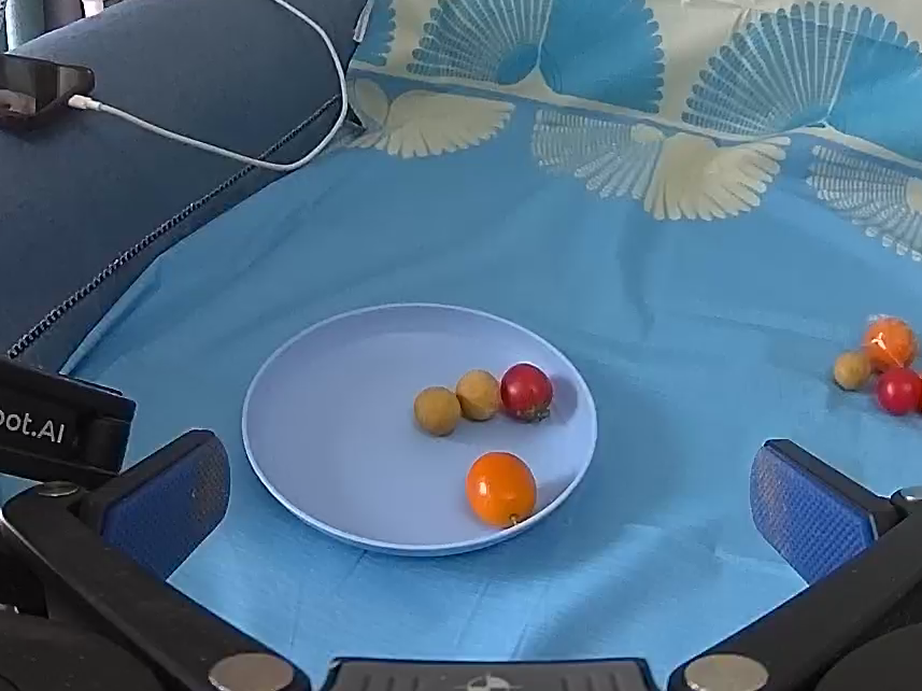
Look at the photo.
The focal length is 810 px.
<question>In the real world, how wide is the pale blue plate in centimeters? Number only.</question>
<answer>19.4</answer>
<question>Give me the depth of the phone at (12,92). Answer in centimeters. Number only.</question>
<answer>45.1</answer>
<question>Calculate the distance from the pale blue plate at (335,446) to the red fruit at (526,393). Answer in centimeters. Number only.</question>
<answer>11.2</answer>
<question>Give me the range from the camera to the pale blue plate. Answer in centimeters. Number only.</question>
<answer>43.3</answer>
